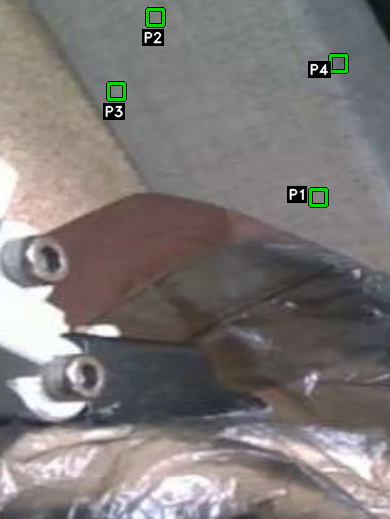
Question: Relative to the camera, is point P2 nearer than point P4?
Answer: no

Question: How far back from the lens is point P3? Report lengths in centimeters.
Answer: 45.1

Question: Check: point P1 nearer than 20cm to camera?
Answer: no

